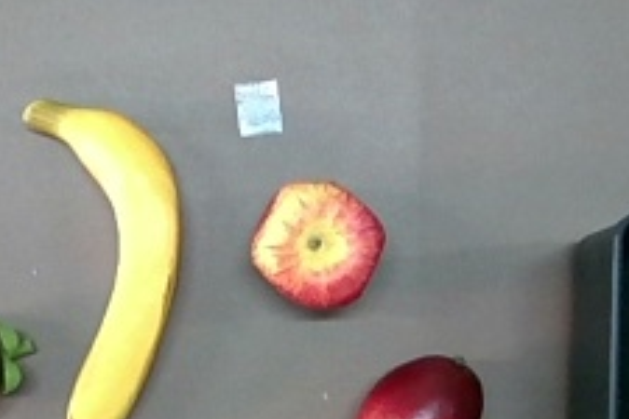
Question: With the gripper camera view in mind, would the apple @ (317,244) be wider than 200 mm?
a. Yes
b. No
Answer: b

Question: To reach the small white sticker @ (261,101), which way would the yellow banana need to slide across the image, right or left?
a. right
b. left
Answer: a

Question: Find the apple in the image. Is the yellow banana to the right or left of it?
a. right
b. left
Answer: b

